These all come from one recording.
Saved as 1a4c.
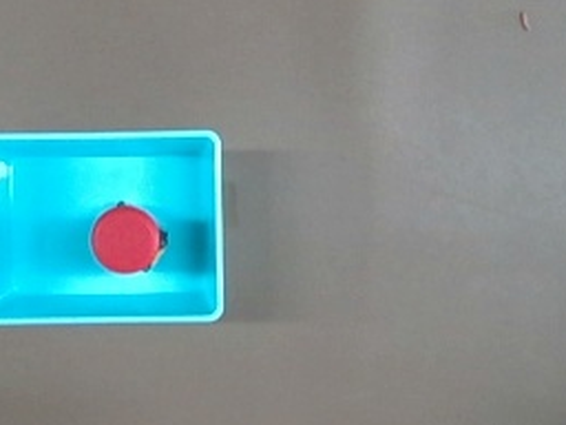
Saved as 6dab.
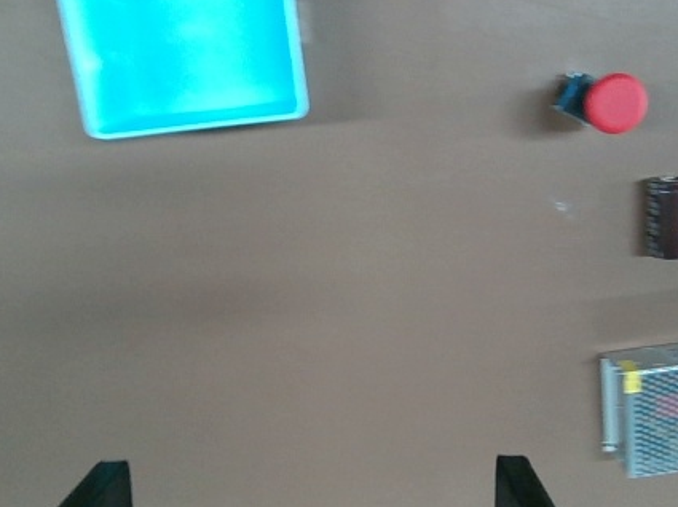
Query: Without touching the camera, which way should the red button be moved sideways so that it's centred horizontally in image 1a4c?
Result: Right
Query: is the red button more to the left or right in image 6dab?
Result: Right
